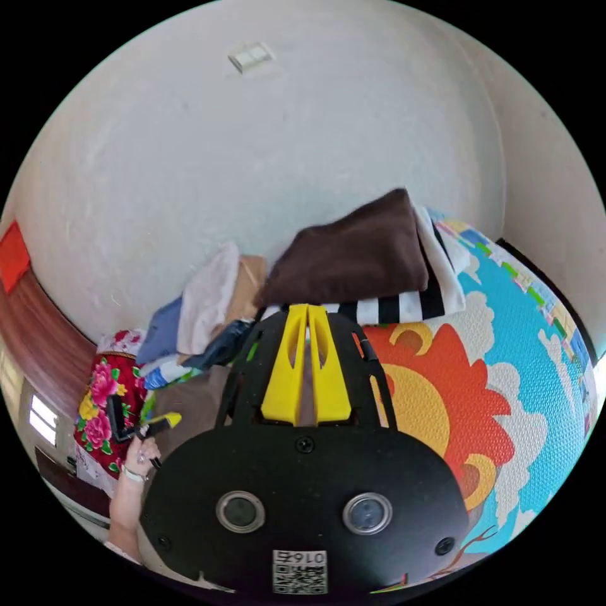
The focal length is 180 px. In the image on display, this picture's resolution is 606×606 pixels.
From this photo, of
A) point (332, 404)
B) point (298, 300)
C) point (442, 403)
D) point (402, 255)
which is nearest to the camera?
point (332, 404)

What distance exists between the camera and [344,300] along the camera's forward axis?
1.120 feet

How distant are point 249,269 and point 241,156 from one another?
412 millimetres

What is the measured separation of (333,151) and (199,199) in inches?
20.77

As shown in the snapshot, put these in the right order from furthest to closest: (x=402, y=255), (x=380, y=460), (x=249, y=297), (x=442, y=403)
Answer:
(x=249, y=297) → (x=402, y=255) → (x=442, y=403) → (x=380, y=460)

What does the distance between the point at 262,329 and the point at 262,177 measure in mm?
658

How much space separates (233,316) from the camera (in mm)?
454

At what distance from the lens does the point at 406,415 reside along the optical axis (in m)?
0.222

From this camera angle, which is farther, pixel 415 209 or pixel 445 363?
pixel 415 209

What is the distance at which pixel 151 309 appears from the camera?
2.737ft

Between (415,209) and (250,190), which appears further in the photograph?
(250,190)

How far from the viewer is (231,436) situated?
46mm

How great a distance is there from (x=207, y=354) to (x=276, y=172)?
651 millimetres

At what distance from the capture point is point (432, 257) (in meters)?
0.276

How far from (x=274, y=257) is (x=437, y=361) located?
27.49 inches

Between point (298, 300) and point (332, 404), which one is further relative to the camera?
point (298, 300)

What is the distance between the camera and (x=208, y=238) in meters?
0.653

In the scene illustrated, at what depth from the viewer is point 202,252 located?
690mm

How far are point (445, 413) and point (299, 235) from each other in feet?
1.932

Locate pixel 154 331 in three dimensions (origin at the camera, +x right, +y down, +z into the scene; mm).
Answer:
(-751, 114, 700)

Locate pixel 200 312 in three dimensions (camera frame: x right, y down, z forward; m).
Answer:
(-0.320, 0.012, 0.491)

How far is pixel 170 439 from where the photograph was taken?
0.428m

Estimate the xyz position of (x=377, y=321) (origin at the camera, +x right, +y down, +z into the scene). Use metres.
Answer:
(0.129, 0.023, 0.302)
